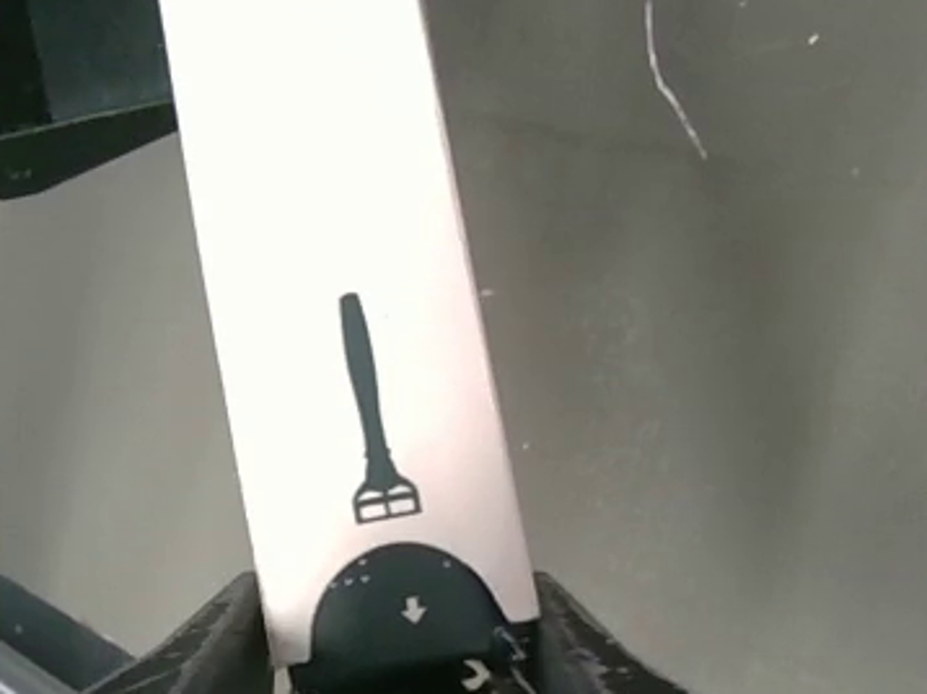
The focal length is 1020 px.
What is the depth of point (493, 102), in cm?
25.5
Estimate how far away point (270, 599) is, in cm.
12.4
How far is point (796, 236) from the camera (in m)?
0.217
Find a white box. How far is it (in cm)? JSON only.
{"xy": [330, 216], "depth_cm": 12.6}
